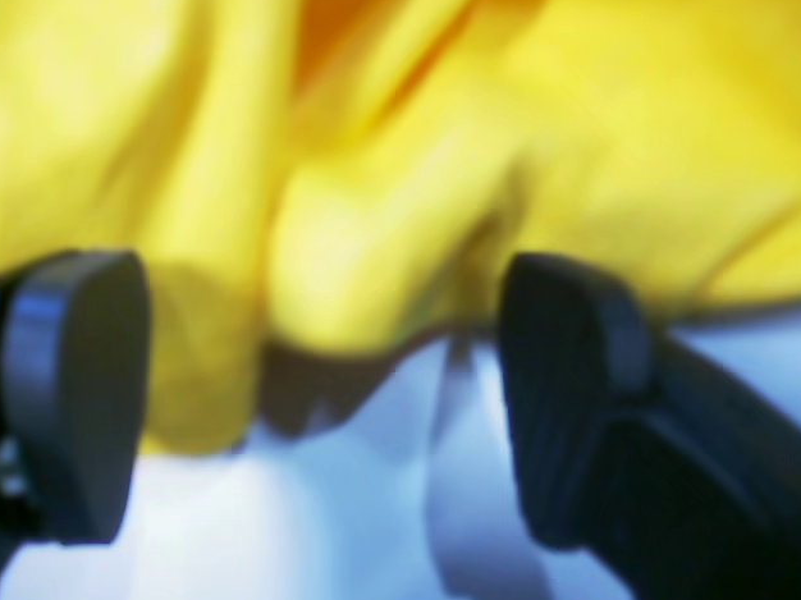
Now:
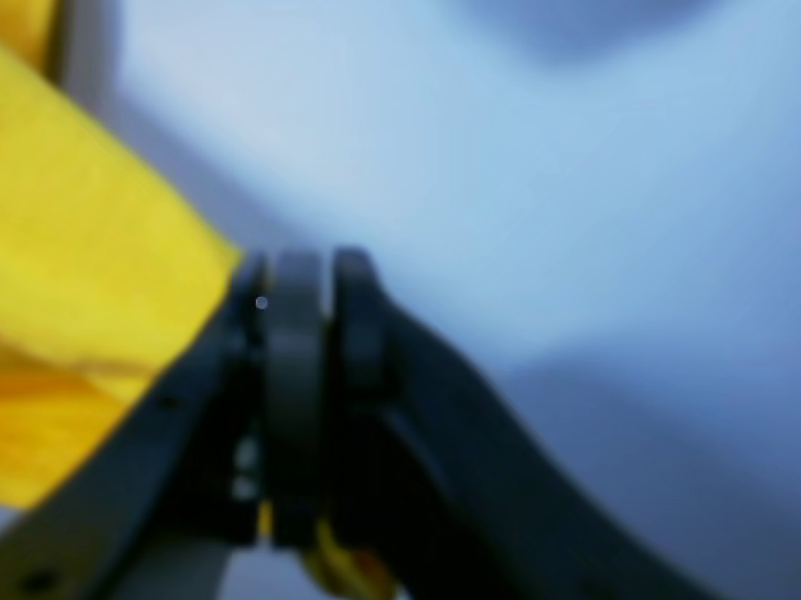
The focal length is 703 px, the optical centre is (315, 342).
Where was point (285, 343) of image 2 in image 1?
moved
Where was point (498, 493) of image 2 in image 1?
on the gripper
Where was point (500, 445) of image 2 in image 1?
on the gripper
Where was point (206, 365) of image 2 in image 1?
on the gripper
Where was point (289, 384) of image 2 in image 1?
moved
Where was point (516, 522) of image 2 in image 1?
on the gripper
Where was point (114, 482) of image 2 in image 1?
on the gripper
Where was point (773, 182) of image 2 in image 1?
out of view
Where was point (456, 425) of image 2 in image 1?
on the gripper
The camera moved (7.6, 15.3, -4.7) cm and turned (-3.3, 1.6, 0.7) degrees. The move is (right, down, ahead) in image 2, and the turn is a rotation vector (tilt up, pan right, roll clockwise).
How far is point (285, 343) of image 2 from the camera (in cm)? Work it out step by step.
Match in image 1: it moved, so can't triangulate
Estimated depth: about 9.2 cm
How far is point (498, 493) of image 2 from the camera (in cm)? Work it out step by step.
Match in image 1: it moves with the camera, so can't triangulate
Estimated depth: about 6.8 cm
